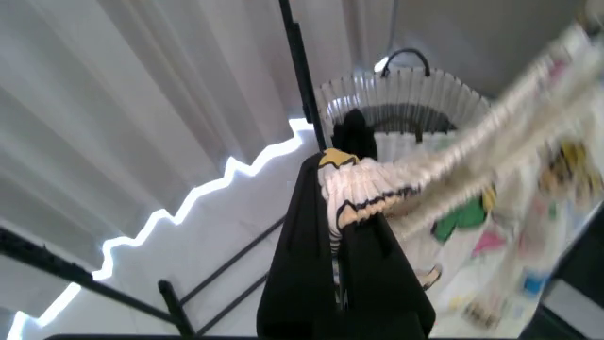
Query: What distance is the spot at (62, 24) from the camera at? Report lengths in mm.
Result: 746 millimetres
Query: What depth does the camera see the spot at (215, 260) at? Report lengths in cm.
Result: 121.2 centimetres
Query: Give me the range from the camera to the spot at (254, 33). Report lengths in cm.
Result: 103.6 centimetres
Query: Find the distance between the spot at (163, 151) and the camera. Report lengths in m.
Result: 1.086 metres
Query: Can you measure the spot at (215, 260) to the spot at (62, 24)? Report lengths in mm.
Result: 885 millimetres
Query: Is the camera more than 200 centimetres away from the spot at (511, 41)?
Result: Nope
